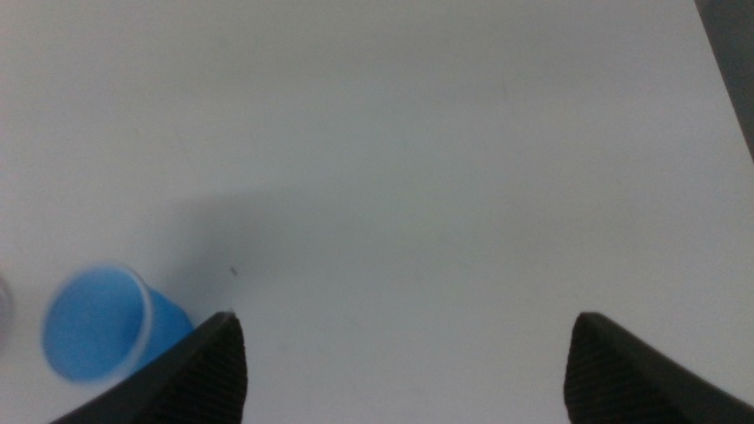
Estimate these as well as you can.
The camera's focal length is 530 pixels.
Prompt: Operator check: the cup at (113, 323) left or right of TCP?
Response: left

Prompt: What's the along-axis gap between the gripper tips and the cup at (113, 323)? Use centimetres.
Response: about 20.7 cm

